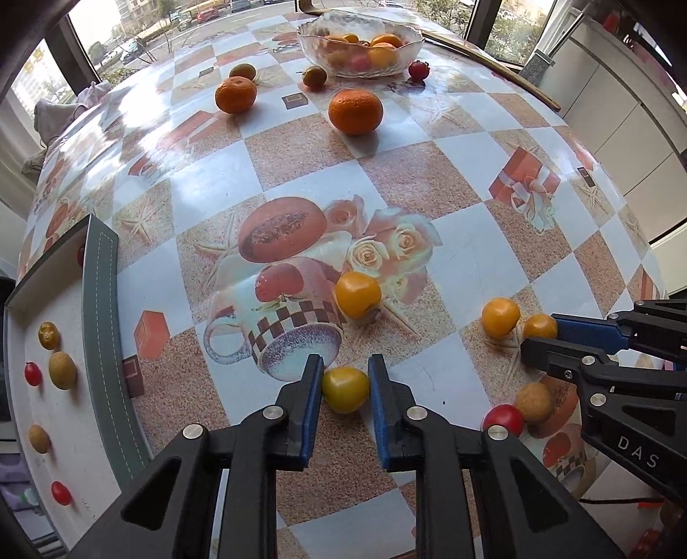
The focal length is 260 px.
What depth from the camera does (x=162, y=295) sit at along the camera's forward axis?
135mm

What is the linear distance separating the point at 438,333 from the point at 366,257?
0.185 feet

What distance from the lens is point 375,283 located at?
0.409 feet

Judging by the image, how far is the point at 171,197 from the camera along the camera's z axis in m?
0.154

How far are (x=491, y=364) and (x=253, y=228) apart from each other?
159mm

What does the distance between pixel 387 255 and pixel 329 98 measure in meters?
0.158

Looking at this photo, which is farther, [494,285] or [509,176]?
[509,176]

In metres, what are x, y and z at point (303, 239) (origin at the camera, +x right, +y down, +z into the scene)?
(-0.024, -0.031, 0.146)

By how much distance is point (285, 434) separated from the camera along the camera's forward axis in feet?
0.240

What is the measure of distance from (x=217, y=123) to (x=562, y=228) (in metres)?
0.304

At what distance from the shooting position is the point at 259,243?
5.70 inches

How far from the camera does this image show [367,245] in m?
0.146

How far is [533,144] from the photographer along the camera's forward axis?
0.182 m

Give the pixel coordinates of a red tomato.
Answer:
(503, 419)

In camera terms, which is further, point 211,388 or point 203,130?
point 203,130

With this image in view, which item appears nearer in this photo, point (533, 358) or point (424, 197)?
point (533, 358)

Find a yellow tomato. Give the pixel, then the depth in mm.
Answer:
(345,389), 108 mm

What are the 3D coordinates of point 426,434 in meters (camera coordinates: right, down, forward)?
(0.024, 0.041, 0.068)

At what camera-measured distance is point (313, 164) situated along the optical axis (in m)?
0.161
